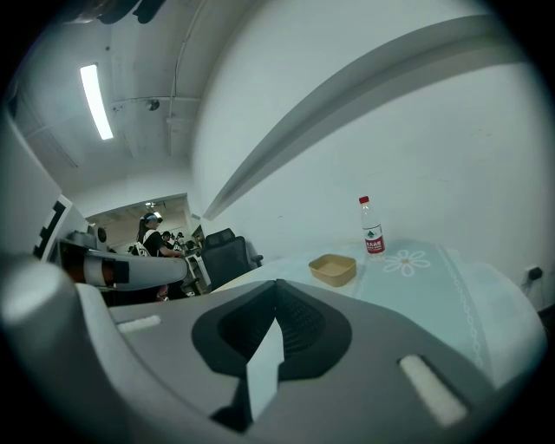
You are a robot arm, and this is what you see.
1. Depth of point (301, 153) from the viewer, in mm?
767 millimeters
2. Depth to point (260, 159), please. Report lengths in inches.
40.5 inches
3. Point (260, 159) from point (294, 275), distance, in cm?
92.1 centimeters
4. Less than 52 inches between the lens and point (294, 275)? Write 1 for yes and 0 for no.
1
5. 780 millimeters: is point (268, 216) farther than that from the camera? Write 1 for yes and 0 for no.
1
